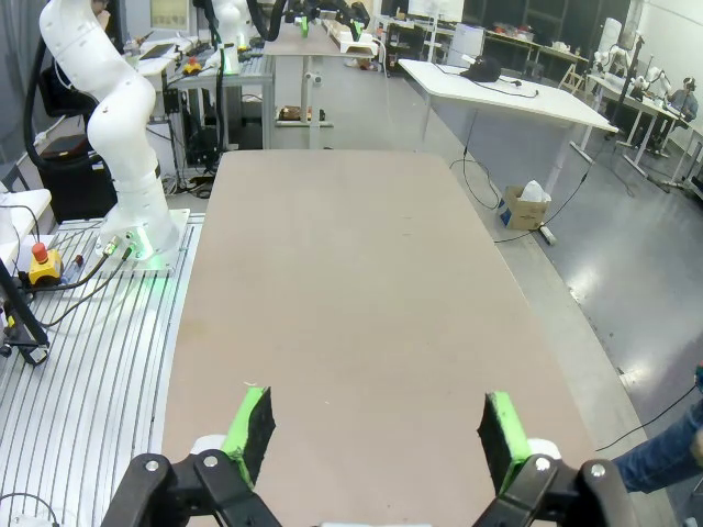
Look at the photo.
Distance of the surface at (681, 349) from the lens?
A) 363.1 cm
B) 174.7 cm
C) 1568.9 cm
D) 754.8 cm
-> B) 174.7 cm
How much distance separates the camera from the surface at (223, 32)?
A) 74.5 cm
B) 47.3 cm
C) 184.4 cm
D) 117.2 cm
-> C) 184.4 cm
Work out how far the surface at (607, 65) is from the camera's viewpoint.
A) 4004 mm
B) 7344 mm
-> A) 4004 mm
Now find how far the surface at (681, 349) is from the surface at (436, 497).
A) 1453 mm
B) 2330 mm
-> B) 2330 mm
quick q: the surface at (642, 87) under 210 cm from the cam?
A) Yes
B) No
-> B) No
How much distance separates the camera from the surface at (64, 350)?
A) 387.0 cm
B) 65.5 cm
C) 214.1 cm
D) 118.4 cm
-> B) 65.5 cm
